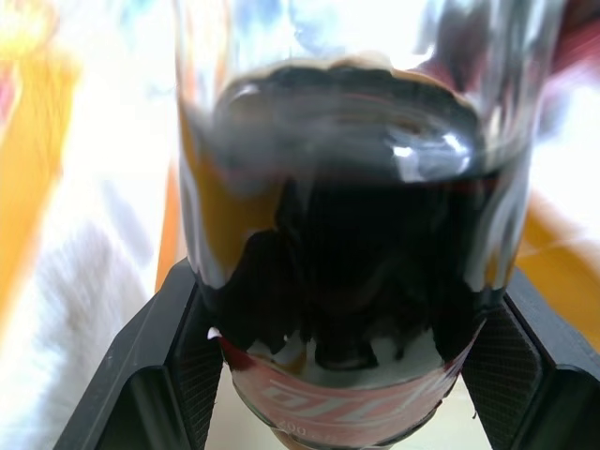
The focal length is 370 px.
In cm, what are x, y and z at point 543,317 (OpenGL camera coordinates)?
(4.3, -1.6, -6.4)

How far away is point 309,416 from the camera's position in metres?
0.07

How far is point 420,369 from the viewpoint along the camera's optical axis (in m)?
0.06

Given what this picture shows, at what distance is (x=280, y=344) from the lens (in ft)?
0.20

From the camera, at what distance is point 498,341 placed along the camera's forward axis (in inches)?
2.64

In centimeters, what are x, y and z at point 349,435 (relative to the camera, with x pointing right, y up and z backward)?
(0.9, -3.9, -6.8)

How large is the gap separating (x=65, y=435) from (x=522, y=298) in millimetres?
78

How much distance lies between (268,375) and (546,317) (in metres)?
0.05

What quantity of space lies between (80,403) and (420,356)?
0.177 feet

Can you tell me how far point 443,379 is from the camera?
6.6 cm

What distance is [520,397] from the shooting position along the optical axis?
6.2cm

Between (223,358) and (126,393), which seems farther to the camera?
(223,358)

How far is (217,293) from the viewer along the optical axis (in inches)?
2.52

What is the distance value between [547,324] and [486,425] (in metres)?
0.02

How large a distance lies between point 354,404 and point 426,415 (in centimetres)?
2.0

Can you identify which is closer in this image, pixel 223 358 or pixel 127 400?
pixel 127 400

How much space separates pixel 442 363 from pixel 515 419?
0.02m

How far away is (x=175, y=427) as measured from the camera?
0.06 metres

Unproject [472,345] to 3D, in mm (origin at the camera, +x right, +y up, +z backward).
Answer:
(34, -23, -72)

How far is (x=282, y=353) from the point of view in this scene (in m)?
0.06
